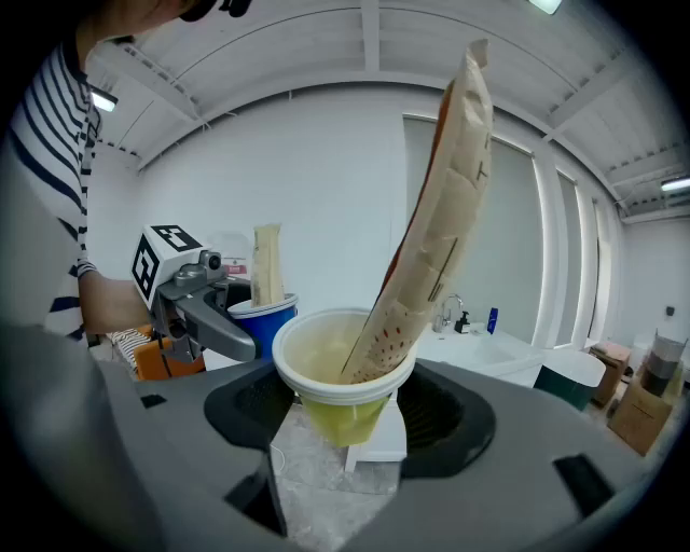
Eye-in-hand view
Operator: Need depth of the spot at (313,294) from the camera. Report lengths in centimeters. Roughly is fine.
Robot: Roughly 101 centimeters.
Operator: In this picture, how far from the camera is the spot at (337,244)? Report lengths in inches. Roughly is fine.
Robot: Roughly 39 inches.
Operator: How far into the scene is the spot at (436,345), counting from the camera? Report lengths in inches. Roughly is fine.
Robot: Roughly 31 inches.
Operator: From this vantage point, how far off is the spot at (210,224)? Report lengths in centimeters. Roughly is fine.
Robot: Roughly 105 centimeters.
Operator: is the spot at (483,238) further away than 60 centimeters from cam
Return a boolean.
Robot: True
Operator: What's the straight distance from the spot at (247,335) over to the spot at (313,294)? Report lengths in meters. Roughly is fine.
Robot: Roughly 0.91 meters.
